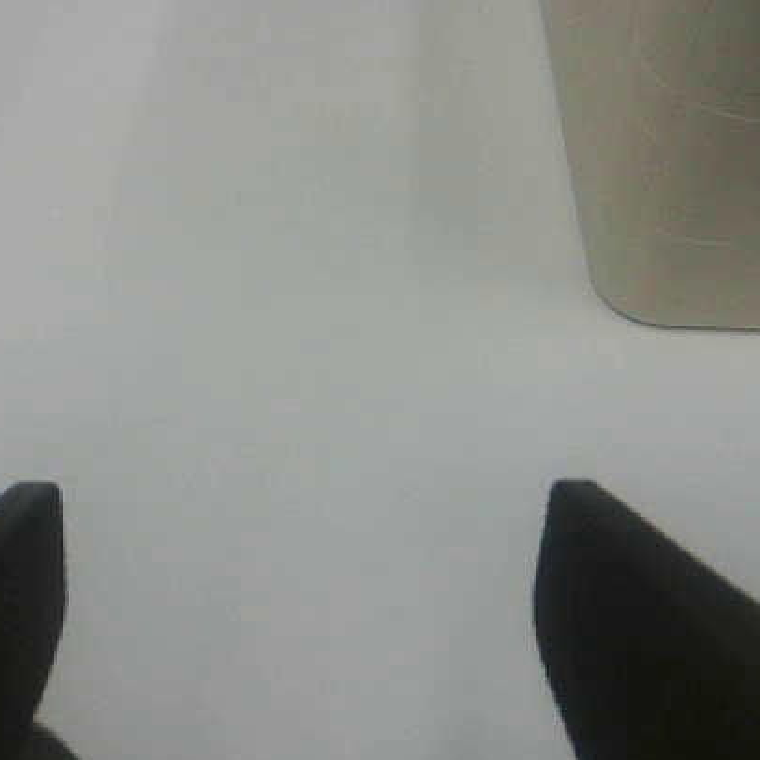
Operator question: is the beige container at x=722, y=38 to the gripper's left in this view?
no

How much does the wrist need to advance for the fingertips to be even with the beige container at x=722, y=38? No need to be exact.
8 inches or so.

